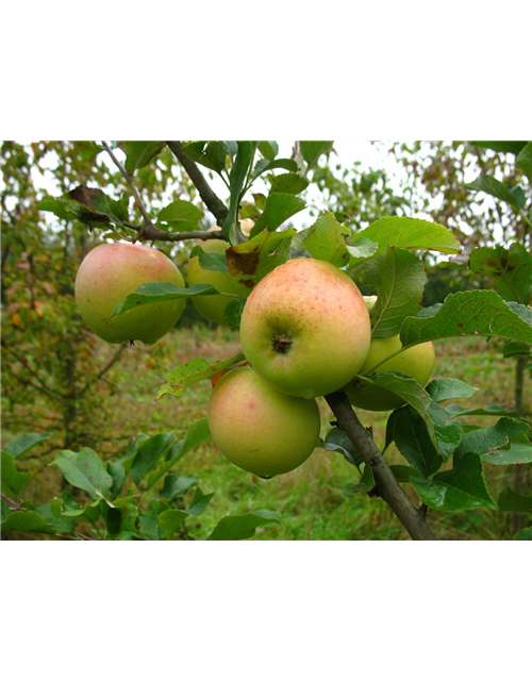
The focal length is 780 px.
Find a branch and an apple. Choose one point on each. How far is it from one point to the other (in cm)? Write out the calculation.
Branch: at (378, 467), depth ~ 42.9 cm
Apple: at (305, 328), depth ~ 41.0 cm
Offset across the image ~ 8.7 cm
Depth offset = 42.9 - 41.0 = 1.9 cm
Straight-line distance = sqrt(offset across the image**2 + depth offset**2) = sqrt(8.7**2 + 1.9**2) = 8.9 cm
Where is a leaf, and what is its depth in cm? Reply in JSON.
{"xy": [162, 295], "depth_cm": 45.4}
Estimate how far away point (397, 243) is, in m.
0.438
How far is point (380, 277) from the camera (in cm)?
43.7
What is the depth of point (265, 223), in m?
0.453
